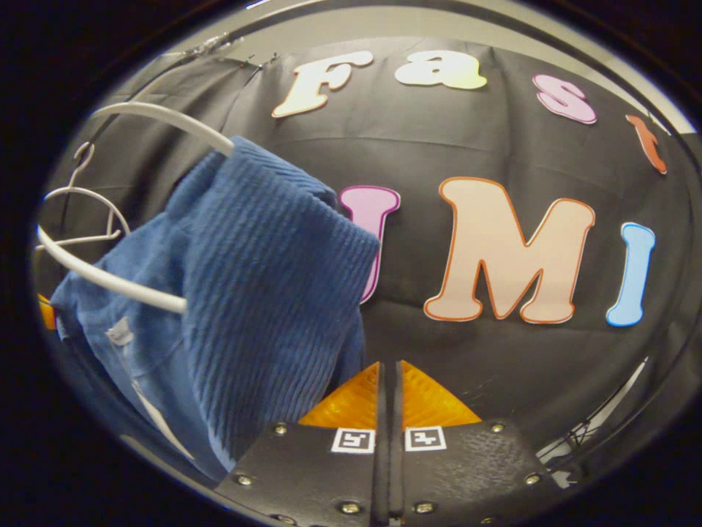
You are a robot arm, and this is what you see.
(1) Which object, the surface at (x=408, y=348) or the surface at (x=521, y=214), has more distance to the camera? Answer in a sentence.
Solution: Checking the surface at (x=408, y=348) against the surface at (x=521, y=214), the farther from the camera turns out to be the surface at (x=408, y=348).
(2) Work out how far the surface at (x=474, y=324) is from the camera's viewpoint. Answer in a sentence.
Solution: The distance between the camera and the surface at (x=474, y=324) comes out to 40.7 cm.
(3) Are the camera and the surface at (x=358, y=143) less than 31 cm apart?
Solution: No.
